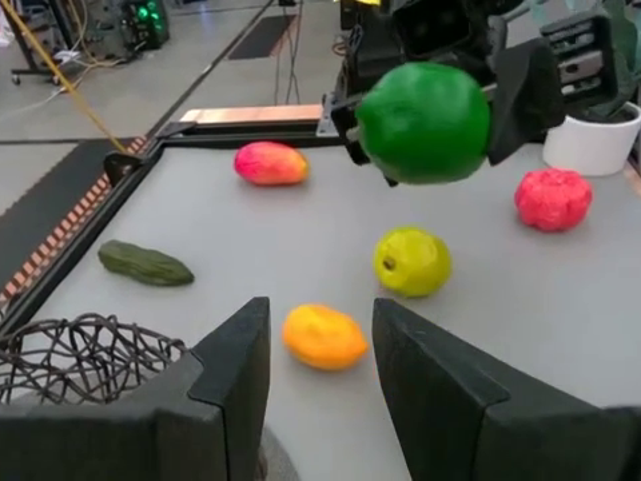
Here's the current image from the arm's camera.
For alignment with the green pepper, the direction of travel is right.
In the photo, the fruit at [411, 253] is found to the right of the gripper.
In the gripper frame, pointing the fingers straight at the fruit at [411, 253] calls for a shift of 0.114 metres right and 0.093 metres down.
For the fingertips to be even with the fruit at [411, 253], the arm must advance 0.288 metres.
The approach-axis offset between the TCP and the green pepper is 0.137 metres.
